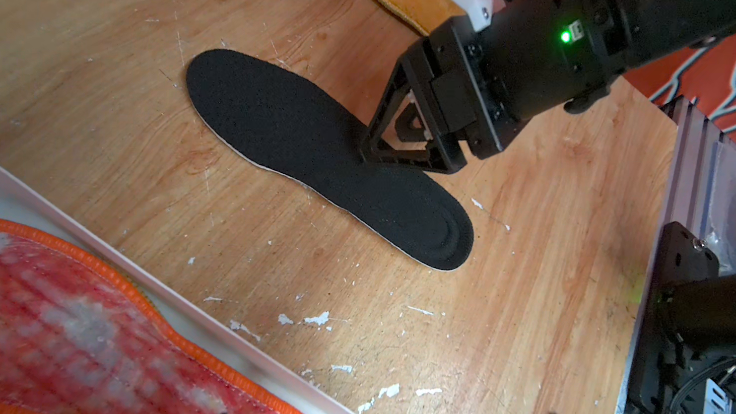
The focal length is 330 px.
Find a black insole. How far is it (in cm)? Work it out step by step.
Pixel: (271, 113)
Endpoints: (188, 66), (473, 236)
Apparent size = sqrt((473 - 188)**2 + (236 - 66)**2) = 332 px
Physical size ~ 23.7 cm
Distance from the camera = focal length * physical size / apparent size = 330 * 23.7 / 332 = 23.6 cm
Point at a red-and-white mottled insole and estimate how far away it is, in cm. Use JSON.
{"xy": [35, 341], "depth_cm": 15.0}
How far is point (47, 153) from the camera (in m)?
0.19
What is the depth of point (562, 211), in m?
0.31
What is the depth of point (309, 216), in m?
0.23
